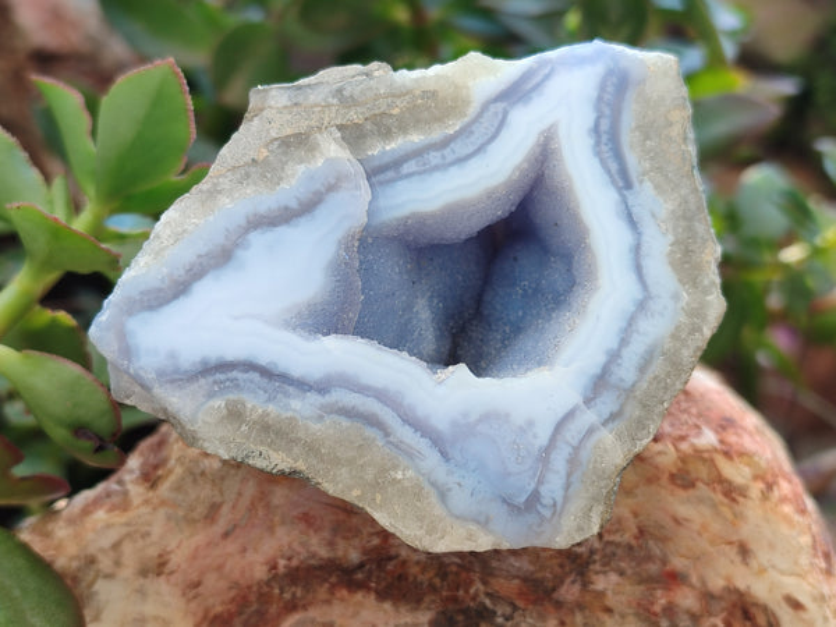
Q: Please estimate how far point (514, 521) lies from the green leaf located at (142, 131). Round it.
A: About 4 inches.
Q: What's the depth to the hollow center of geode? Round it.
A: About 8 inches.
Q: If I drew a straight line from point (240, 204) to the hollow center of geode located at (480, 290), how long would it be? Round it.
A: About 2 inches.
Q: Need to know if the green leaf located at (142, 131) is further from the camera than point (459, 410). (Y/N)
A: Y.
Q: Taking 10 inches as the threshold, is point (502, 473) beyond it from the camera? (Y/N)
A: N.
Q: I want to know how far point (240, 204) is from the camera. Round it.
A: About 7 inches.
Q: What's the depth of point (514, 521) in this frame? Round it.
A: About 7 inches.
